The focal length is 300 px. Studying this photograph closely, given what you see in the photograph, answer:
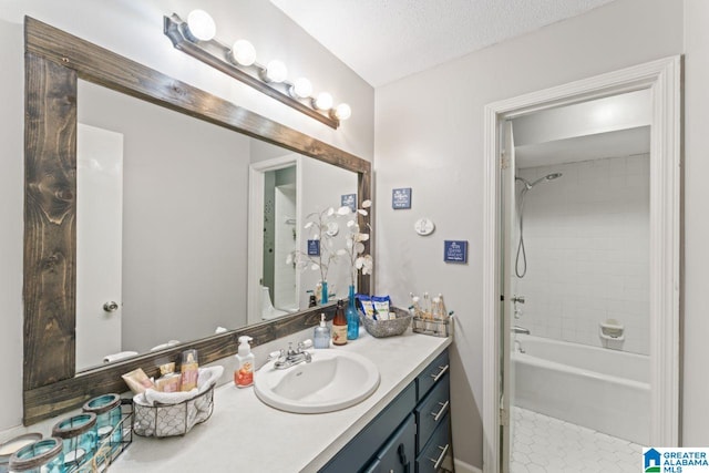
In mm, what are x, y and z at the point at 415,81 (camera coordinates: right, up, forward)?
(370, 934, 1792)

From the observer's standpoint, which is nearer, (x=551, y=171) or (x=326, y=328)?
(x=326, y=328)

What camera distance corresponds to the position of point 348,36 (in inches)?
58.8

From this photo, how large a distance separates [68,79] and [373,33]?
4.09 feet

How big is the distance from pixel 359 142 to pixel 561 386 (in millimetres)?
2294

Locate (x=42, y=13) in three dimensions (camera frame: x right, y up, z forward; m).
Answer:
(-0.78, 0.55, 0.74)

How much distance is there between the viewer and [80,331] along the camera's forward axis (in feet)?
2.66

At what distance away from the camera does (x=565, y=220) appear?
9.39 feet

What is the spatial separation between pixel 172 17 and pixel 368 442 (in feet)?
4.95

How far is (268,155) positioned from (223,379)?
3.02 ft

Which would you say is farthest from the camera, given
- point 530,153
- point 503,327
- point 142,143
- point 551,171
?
point 551,171

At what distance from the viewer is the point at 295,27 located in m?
1.41

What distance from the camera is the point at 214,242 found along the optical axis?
45.4 inches

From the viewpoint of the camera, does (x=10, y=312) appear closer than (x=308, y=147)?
Yes

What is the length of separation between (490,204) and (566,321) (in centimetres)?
208

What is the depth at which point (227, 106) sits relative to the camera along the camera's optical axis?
1114mm

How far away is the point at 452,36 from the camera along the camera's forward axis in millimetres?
1480

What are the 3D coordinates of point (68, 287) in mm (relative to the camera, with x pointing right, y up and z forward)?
(-735, -131, 764)

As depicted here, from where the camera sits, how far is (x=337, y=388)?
1.29 meters

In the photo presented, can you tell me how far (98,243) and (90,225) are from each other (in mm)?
53

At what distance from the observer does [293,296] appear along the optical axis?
1.46 m

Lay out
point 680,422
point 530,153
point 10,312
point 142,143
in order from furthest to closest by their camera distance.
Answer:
point 530,153 > point 680,422 > point 142,143 > point 10,312

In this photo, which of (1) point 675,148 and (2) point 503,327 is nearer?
(1) point 675,148
